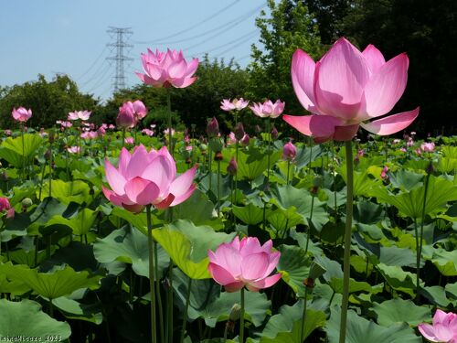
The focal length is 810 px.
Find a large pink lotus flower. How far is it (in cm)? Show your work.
Pixel: (349, 92)
Opposite edges: (296, 94), (404, 90)
Size in the image = √((404 - 296)² + (94 - 90)²) = 108 px
Real size ≈ 17.0 cm
Distance from the camera = focal length × real size / size in the image = 810 × 17.0 / 108 = 127.5 cm
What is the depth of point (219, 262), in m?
1.49
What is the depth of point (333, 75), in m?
1.27
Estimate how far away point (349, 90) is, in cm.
126.8
